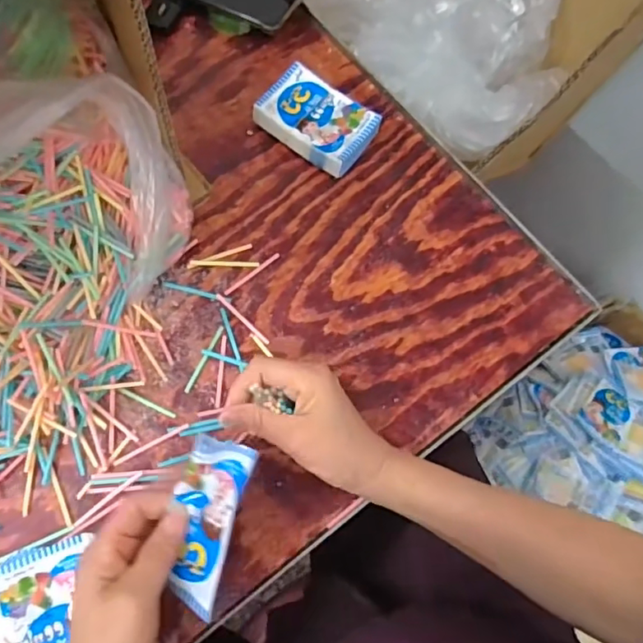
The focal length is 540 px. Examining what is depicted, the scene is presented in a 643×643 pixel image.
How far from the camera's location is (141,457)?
423 millimetres

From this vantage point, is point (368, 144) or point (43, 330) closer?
point (43, 330)

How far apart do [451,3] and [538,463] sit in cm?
64.1

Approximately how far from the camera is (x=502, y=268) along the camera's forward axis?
1.678 ft

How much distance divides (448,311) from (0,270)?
380mm

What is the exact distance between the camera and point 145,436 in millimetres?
430

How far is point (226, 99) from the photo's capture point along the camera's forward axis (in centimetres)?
53.7

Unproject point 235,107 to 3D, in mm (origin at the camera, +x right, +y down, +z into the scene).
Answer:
(-88, -218, 535)

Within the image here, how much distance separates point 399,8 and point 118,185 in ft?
1.251

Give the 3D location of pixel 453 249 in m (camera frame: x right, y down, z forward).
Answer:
(0.121, -0.068, 0.514)

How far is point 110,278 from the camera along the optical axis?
1.430 feet

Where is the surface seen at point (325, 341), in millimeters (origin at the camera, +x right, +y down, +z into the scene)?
(2, 17, 474)

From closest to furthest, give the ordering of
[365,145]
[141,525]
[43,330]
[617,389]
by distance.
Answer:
[141,525] → [43,330] → [365,145] → [617,389]

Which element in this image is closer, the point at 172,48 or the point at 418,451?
the point at 418,451

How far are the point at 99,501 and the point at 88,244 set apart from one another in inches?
8.04

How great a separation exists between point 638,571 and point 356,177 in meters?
0.370

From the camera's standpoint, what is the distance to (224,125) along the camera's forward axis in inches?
20.83

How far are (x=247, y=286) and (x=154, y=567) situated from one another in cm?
23.4

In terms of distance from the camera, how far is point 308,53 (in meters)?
0.570

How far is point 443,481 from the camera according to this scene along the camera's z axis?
383 mm

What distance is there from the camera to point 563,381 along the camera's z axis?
881 mm

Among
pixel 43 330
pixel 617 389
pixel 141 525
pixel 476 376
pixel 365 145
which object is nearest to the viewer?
pixel 141 525

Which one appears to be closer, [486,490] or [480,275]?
[486,490]
